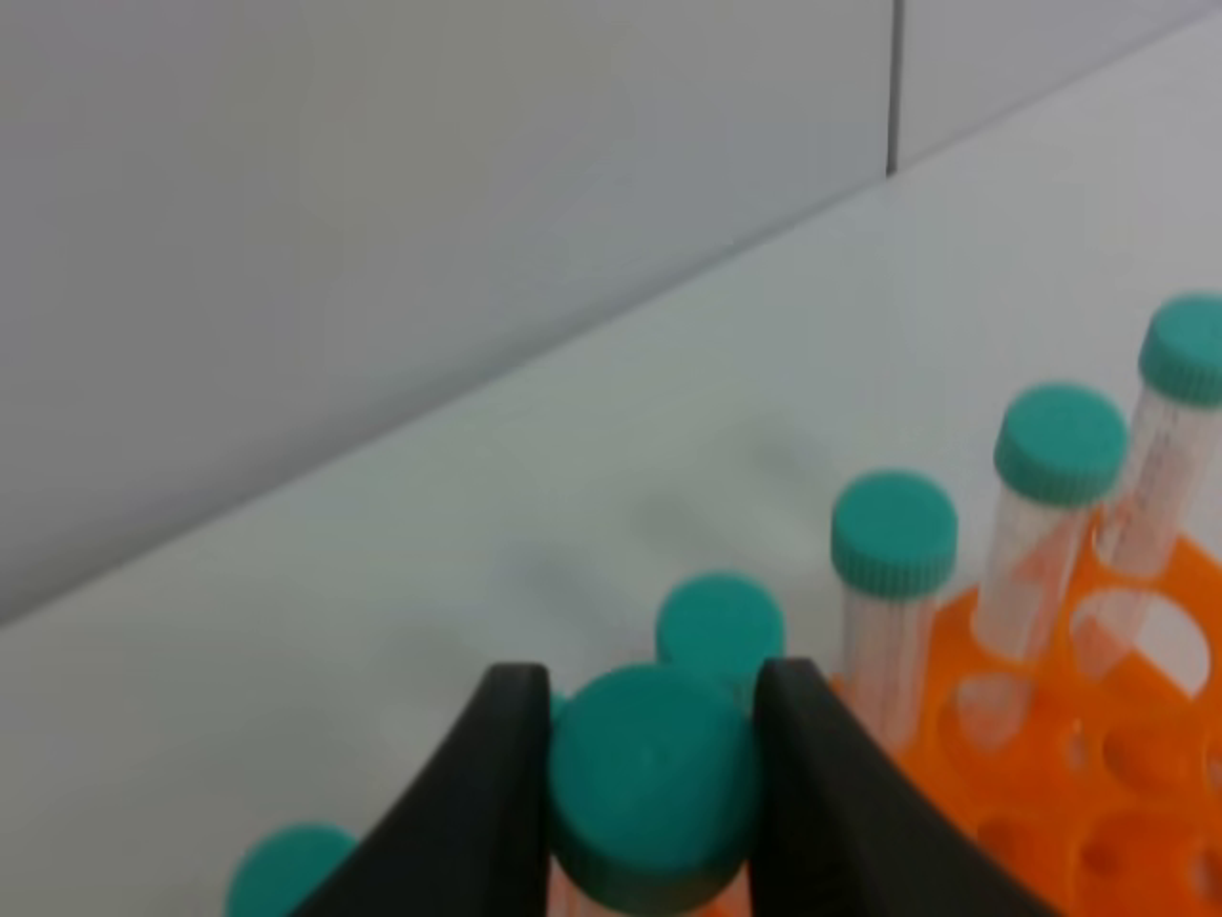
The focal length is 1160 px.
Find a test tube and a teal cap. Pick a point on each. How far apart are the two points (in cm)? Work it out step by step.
Test tube: pixel (892, 520), depth ≈ 18.8 cm
Teal cap: pixel (652, 759), depth ≈ 10.4 cm
Difference across the image ≈ 4.5 cm
Depth difference = 18.8 − 10.4 = 8.4 cm
Distance = √(difference across the image² + depth difference²) = √(4.5² + 8.4²) = 9.5 cm
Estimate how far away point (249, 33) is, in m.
0.288
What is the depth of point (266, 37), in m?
0.291
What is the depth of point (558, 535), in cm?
35.9
